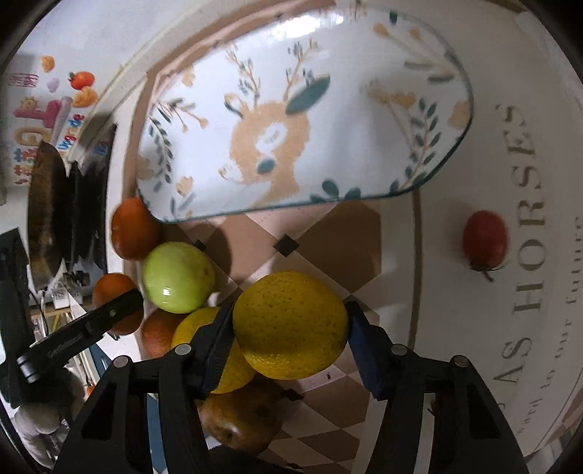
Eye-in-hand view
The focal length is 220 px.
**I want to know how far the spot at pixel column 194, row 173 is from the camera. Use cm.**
About 16.9 centimeters.

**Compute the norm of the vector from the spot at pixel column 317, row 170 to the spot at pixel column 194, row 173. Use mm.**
roughly 107 millimeters

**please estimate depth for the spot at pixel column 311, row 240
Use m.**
Its depth is about 0.140 meters.

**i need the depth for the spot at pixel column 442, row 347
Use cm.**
The camera is 10.7 centimeters from the spot at pixel column 442, row 347.

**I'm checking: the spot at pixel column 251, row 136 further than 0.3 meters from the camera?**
No

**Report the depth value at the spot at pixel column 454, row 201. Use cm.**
Its depth is about 10.2 centimeters.

